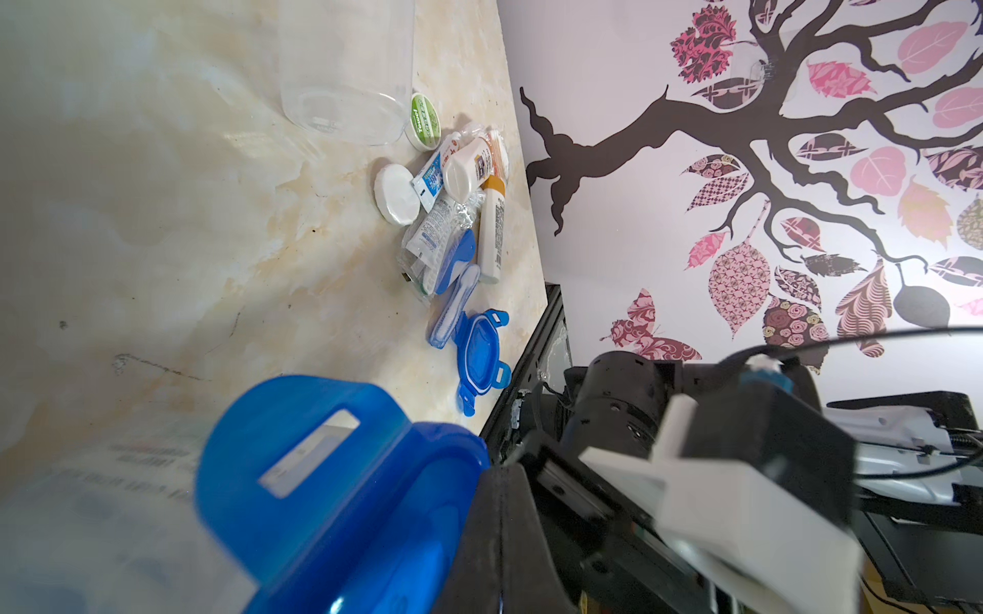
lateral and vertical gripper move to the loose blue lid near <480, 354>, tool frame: Left 1 in, then down 6 in.
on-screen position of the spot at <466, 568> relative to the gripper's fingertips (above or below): Below.
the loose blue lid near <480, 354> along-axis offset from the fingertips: 11 in.
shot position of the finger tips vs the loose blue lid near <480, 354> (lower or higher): Lower.
